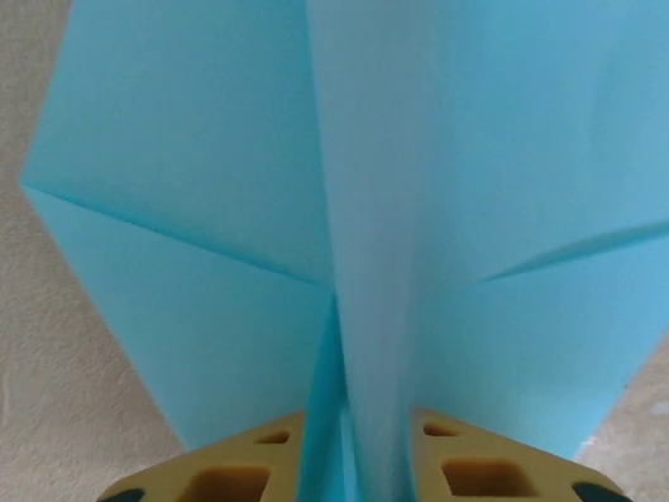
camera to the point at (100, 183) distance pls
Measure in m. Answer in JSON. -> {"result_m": 0.081}
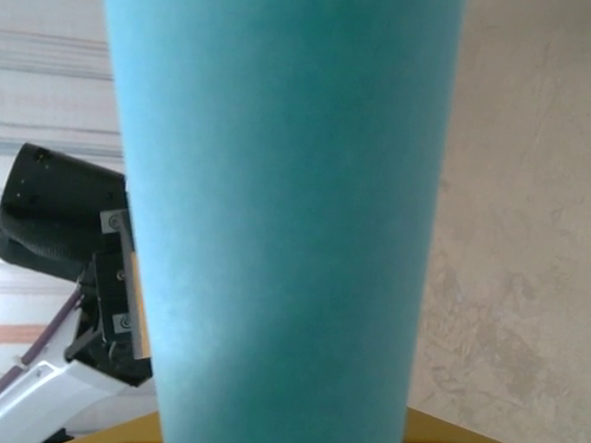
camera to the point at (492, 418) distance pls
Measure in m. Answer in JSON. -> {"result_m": 0.351}
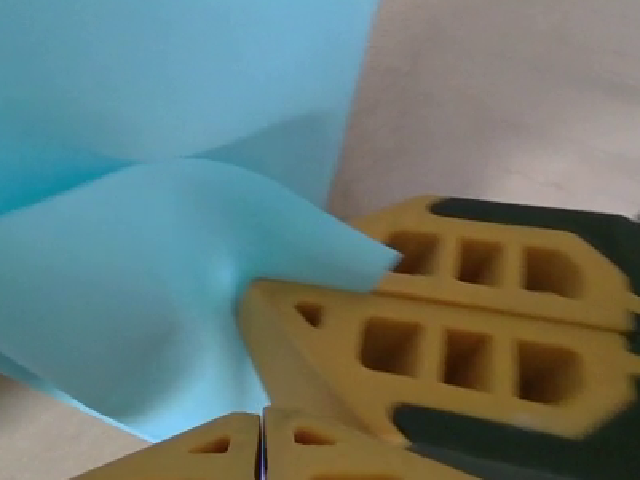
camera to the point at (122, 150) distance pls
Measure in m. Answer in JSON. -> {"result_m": 0.086}
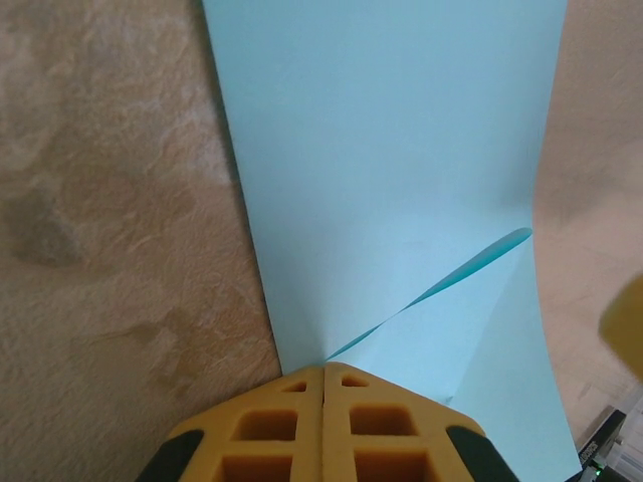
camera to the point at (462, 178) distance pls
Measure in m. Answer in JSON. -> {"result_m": 0.101}
